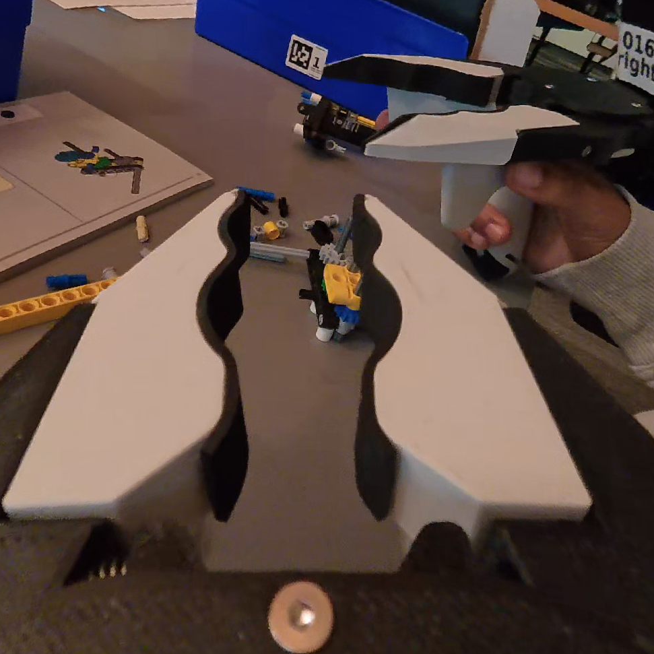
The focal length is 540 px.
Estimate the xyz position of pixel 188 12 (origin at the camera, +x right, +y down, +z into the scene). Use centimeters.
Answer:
(-15.8, -36.2, 56.6)

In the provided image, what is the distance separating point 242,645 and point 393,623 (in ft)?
0.045

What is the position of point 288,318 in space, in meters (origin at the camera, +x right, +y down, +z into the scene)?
(-0.019, -0.007, 0.263)

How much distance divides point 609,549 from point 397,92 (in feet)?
0.945

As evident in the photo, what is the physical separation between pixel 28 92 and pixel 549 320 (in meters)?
0.366

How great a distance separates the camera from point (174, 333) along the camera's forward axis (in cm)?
8.8

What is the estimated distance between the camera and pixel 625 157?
0.297m

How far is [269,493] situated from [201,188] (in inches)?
7.64

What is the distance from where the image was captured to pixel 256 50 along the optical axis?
50.2 centimetres

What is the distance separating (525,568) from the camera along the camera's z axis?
6.4 centimetres

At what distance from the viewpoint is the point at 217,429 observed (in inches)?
2.94

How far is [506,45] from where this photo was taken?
0.458 m

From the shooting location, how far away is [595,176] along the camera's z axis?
0.285 metres

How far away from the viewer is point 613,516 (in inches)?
2.67

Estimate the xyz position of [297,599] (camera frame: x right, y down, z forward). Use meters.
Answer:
(-0.003, 0.025, 0.057)

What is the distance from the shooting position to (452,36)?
41.3 cm
